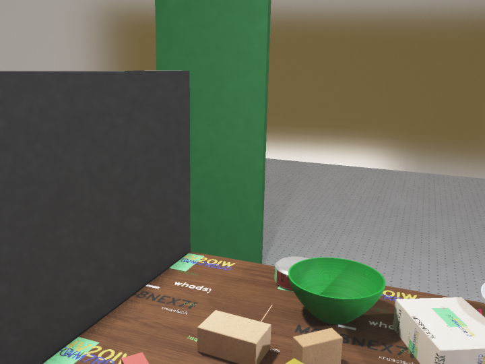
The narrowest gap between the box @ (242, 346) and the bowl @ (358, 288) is 0.08 m.
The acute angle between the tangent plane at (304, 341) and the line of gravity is 89 degrees.
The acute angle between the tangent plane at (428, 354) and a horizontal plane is 90 degrees.
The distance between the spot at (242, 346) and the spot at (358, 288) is 0.26 m.
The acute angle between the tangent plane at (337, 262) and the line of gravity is 14 degrees.
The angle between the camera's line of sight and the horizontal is 14 degrees.
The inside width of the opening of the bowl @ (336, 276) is 0.15 m.
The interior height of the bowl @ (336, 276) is 0.06 m.
